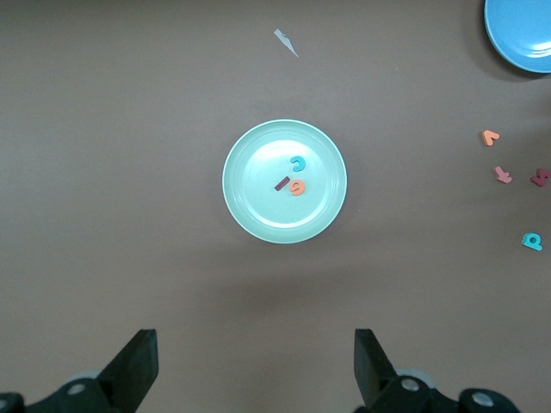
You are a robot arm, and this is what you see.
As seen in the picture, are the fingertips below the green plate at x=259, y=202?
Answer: Yes.
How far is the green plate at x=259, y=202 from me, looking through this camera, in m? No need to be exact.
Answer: 0.55m.
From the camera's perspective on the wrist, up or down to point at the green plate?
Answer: Up.
